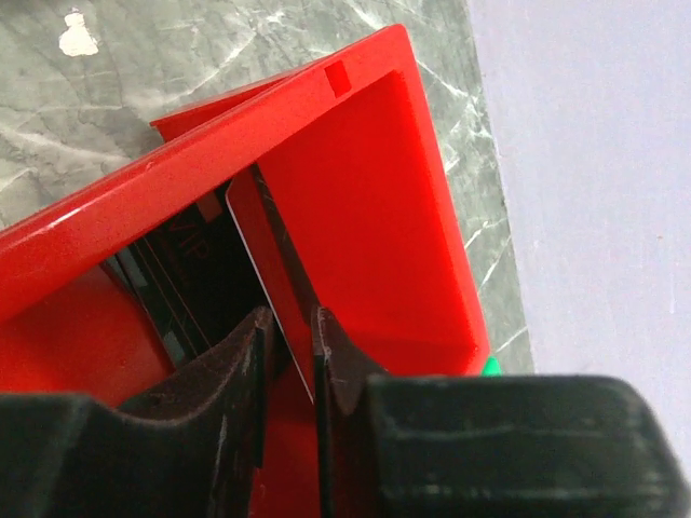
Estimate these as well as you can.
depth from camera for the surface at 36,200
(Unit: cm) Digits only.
12.7
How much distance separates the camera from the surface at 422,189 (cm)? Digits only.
14.3
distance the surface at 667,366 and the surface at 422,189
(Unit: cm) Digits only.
34.8
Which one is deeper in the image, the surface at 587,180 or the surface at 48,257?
surface at 587,180
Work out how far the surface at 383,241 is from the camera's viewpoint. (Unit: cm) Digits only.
16.2
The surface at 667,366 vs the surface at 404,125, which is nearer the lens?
surface at 404,125
